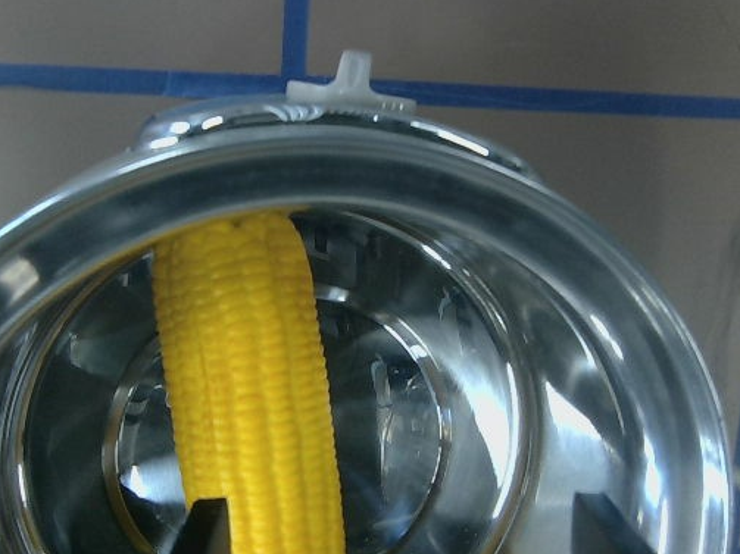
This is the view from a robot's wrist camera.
Now determine: the spot at column 287, row 349 or the spot at column 365, row 349, which is farther from the camera? -> The spot at column 365, row 349 is further.
Which of these is closer to the viewer: the spot at column 242, row 88 or the spot at column 536, row 238? -> The nearer one is the spot at column 536, row 238.
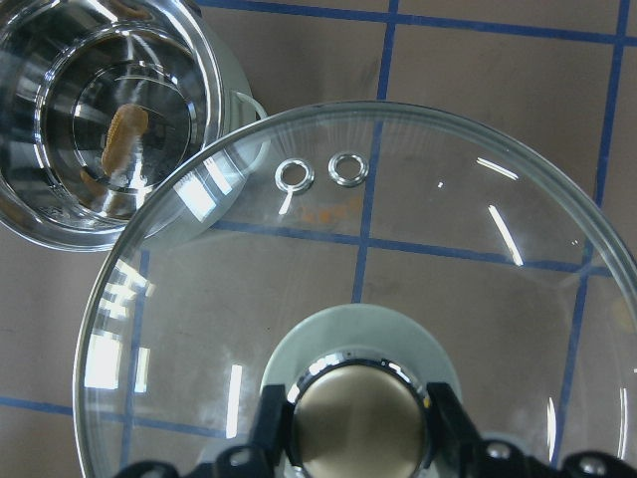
Now determine: the spot at column 140, row 404 or the spot at column 451, row 17, which is farther from the camera? -> The spot at column 451, row 17 is further.
Which of these is closer to the viewer: the spot at column 531, row 63 or the spot at column 552, row 356? -> The nearer one is the spot at column 552, row 356.
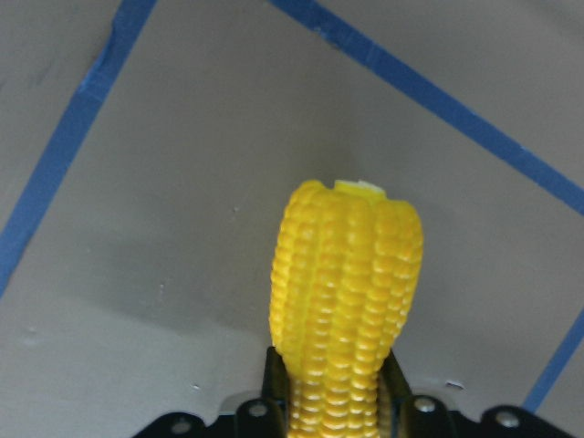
Which of these is closer to the viewer: the spot at column 480, row 140 or the spot at column 275, row 295? -> The nearer one is the spot at column 275, row 295.
